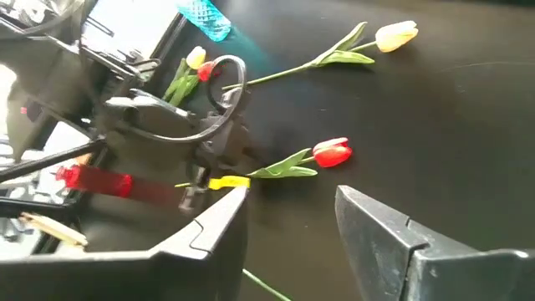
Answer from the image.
Measured from the fingertips in the gripper frame, the stem seen at (264, 285) lies 2 centimeters left, 24 centimeters down and 18 centimeters forward.
The off-center distance of the red tulip seen at (331, 151) from the gripper centerline is 6 centimeters right.
Depth-wise, along the approach, the red tulip seen at (331, 151) lies in front of the fingers by 22 centimeters.
